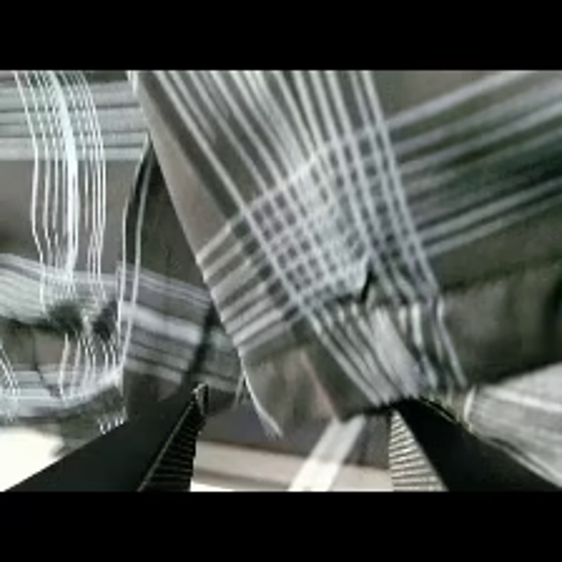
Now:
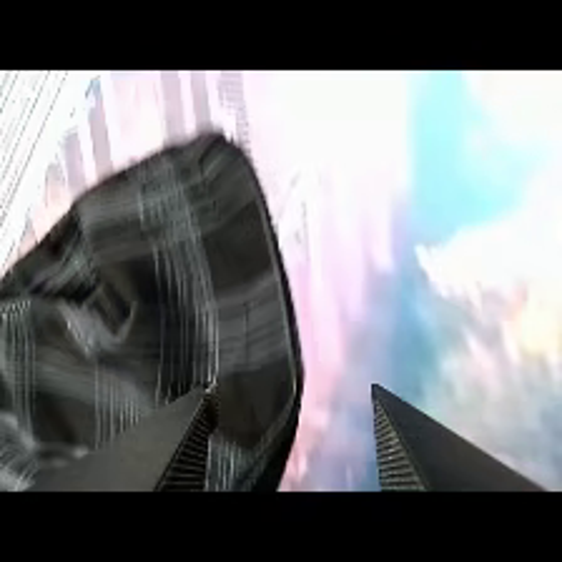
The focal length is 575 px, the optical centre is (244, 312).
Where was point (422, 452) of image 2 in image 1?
on the gripper
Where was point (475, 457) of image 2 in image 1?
on the gripper
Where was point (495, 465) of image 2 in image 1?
on the gripper
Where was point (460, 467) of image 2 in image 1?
on the gripper
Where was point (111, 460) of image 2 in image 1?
on the gripper
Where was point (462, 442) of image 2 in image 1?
on the gripper
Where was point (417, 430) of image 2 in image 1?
on the gripper
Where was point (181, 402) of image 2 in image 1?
on the gripper
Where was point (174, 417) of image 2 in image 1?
on the gripper
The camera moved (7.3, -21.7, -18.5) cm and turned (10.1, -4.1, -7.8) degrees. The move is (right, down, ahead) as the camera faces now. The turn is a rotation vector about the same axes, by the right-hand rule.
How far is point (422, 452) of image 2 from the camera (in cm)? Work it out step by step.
Match in image 1: it moves with the camera, so can't triangulate
Depth ~ 12.0 cm
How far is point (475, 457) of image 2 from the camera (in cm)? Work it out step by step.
Match in image 1: it moves with the camera, so can't triangulate
Depth ~ 11.6 cm
